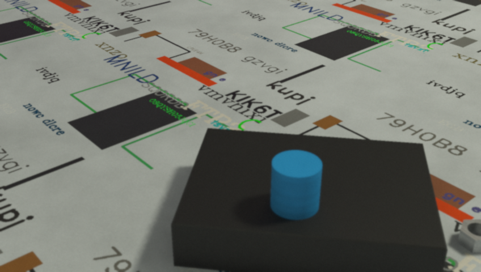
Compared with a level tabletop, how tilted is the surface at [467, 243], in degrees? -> 90
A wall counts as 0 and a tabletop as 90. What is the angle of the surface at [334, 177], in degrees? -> 90
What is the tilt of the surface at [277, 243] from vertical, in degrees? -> 0
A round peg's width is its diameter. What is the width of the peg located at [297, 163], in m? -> 0.02
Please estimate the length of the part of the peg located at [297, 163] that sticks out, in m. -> 0.02
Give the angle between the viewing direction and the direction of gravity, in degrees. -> 60
